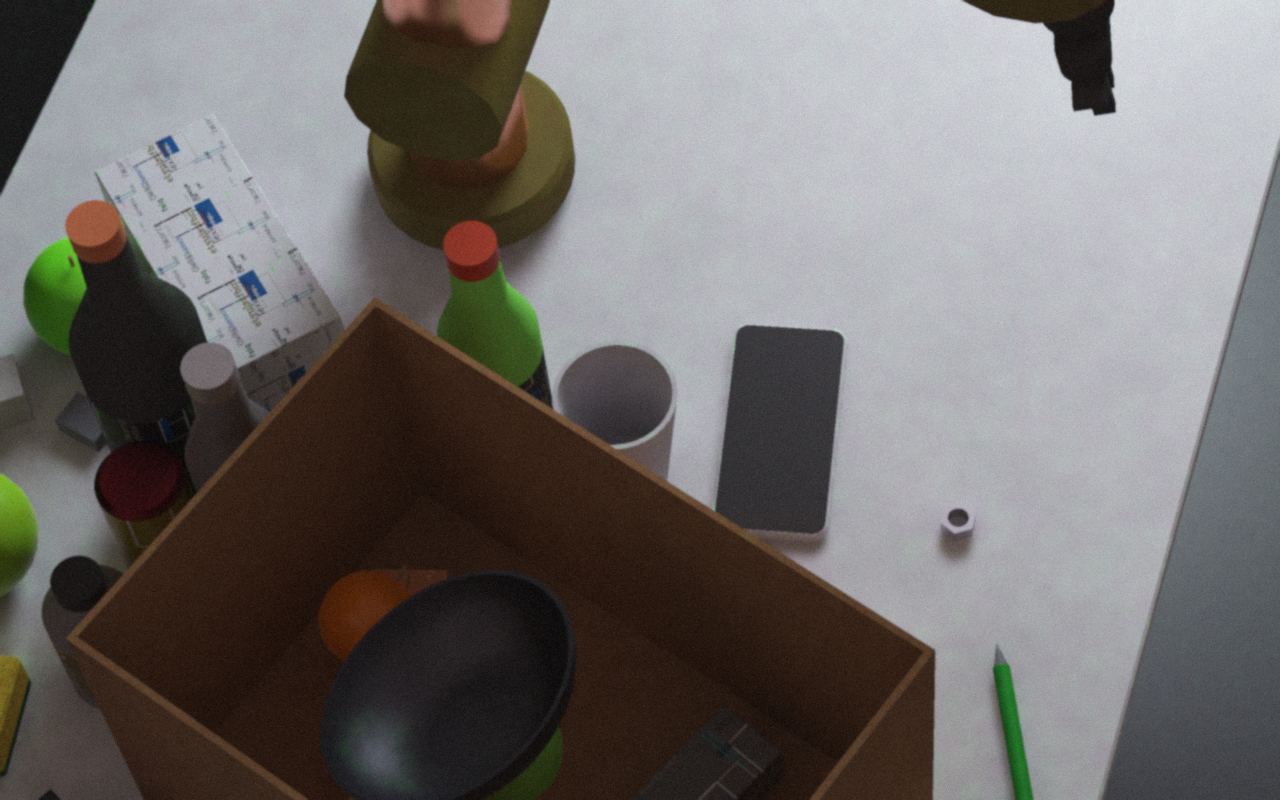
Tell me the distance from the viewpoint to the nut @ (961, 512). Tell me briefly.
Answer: About 6.7ft.
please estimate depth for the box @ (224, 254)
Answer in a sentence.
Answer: The box @ (224, 254) sits about 6.9ft away.
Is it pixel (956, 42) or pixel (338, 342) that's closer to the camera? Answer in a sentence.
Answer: Pixel (338, 342) sits closer.
